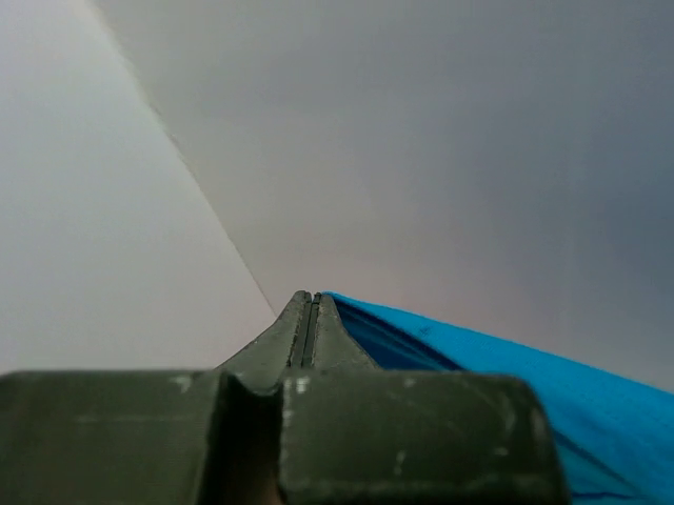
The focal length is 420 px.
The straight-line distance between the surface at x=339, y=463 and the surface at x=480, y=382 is 13 millimeters.
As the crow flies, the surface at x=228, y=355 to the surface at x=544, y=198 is 398 millimeters.
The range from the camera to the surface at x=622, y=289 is 400 millimeters.
